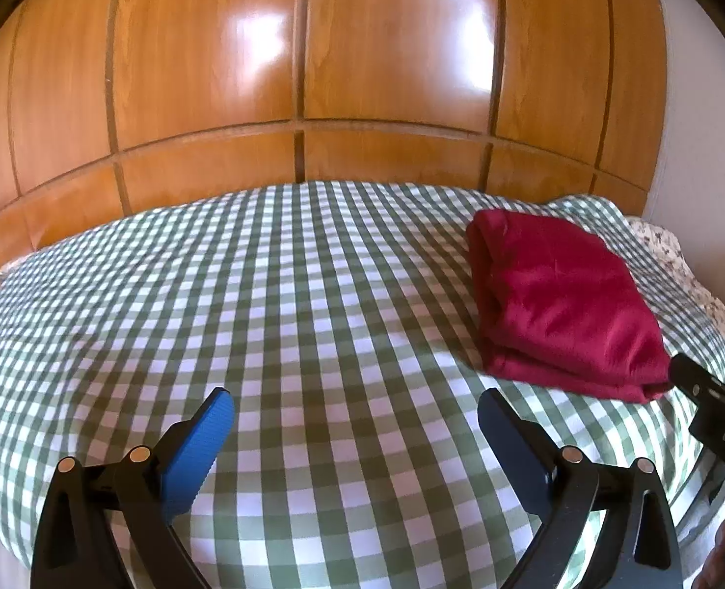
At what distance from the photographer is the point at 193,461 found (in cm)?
6.6

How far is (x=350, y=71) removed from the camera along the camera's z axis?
0.43 metres

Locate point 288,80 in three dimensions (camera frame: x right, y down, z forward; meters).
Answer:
(-0.126, -0.382, 0.424)

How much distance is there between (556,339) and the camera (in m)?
0.17

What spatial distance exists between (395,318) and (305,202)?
283 mm

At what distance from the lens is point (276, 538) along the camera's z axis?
0.355 feet

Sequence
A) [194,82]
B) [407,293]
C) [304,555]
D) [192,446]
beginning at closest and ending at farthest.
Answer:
[192,446] → [304,555] → [407,293] → [194,82]

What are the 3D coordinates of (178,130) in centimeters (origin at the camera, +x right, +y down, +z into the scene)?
(-34.6, -31.8, 43.3)

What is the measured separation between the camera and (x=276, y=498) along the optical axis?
0.421 feet

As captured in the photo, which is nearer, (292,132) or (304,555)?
(304,555)

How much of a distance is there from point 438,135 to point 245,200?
38.4 centimetres

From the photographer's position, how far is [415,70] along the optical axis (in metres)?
0.43

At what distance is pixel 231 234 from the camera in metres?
0.38

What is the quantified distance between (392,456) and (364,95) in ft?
1.80

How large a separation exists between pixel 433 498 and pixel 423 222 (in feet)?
1.20

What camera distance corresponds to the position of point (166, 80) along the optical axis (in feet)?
1.20

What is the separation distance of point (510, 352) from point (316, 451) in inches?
5.76

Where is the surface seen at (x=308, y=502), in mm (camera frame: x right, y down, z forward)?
(-27, 109, 129)

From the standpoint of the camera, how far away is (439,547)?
0.11 m

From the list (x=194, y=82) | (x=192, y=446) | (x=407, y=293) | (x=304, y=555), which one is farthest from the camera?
(x=194, y=82)

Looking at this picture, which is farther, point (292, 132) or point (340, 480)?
point (292, 132)

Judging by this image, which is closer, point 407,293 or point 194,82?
point 407,293

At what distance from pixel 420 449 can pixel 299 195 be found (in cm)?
43.1
